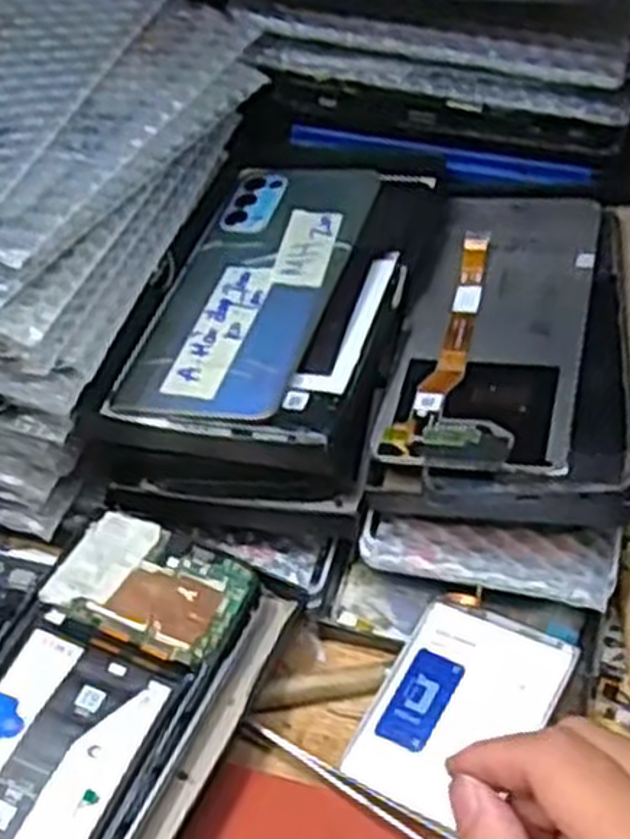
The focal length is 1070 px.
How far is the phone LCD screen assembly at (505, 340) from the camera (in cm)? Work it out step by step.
Opposite edges: (509, 196), (466, 471)
Actual size ≈ 11.2 cm
Size in the image = √((509 - 466)² + (471 - 196)²) = 278 px
Depth = focal length · actual size / size in the image = 1070 · 11.2 / 278 = 43.1 cm
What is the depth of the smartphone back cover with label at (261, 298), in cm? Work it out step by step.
Opposite edges: (110, 412), (378, 175)
Actual size ≈ 14.9 cm
Size in the image = √((378 - 110)² + (412 - 175)²) = 358 px
Depth = focal length · actual size / size in the image = 1070 · 14.9 / 358 = 44.5 cm
